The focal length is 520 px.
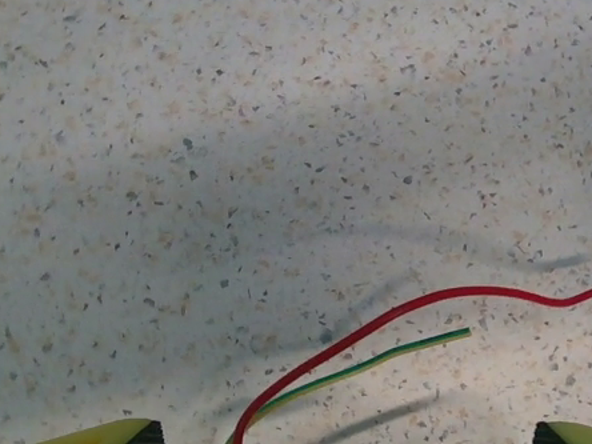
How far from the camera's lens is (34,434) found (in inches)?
6.63

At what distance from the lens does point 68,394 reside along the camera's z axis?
171 millimetres

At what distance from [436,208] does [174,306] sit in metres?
0.097

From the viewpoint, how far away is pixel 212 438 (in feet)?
0.546

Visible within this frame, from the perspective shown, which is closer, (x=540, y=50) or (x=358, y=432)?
(x=358, y=432)

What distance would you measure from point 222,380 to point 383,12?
14.8cm

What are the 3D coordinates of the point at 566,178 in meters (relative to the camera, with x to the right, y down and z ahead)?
(0.099, -0.016, 0.184)

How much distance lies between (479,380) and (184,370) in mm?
99

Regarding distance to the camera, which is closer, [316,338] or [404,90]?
[316,338]

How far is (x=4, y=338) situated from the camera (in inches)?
6.93

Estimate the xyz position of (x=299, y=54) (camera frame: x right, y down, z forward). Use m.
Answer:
(0.002, -0.062, 0.198)

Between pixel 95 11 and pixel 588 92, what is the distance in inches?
7.42

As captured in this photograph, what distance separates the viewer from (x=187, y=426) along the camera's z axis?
168mm

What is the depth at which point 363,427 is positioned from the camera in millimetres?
166

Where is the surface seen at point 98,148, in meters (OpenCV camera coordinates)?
(-0.069, -0.026, 0.191)

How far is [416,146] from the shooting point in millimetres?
189

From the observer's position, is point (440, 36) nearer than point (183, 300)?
No

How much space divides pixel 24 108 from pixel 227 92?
0.072 m

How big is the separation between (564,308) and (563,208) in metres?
0.036

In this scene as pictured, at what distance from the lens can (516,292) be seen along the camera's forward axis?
17.5 cm

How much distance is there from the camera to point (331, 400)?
0.168m
